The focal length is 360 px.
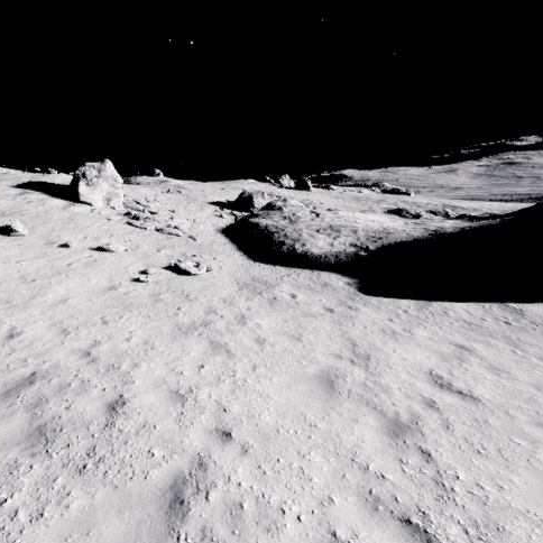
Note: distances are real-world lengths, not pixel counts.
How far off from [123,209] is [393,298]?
18127 mm

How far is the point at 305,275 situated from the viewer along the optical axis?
1802 centimetres

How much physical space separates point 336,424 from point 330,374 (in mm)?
1840

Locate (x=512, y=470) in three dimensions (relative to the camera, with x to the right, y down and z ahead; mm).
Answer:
(3557, 2942, 5626)

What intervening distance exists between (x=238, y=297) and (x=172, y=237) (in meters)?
9.51

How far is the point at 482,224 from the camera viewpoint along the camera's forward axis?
66.1ft

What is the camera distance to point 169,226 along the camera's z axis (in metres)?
22.6

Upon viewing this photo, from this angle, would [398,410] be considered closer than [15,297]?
Yes

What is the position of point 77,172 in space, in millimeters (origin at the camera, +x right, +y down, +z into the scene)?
(-13210, -6776, 23633)

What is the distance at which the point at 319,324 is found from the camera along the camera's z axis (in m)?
11.3

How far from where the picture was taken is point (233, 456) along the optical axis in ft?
17.4

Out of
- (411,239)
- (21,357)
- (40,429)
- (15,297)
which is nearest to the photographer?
(40,429)

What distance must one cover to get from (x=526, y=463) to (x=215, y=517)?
15.7ft

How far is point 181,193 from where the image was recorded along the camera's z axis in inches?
1407

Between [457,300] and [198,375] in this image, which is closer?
[198,375]

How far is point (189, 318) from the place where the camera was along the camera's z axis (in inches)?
419

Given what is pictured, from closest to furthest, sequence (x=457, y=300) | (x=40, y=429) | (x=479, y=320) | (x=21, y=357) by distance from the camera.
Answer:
1. (x=40, y=429)
2. (x=21, y=357)
3. (x=479, y=320)
4. (x=457, y=300)

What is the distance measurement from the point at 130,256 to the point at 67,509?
13.0 m

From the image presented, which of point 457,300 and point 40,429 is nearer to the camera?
point 40,429

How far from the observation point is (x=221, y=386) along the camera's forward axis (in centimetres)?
714

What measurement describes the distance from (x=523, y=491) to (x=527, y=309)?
42.6 ft

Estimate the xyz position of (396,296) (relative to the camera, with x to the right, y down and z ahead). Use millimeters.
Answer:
(5413, 1069, 15946)

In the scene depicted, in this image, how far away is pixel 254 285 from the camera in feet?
49.3
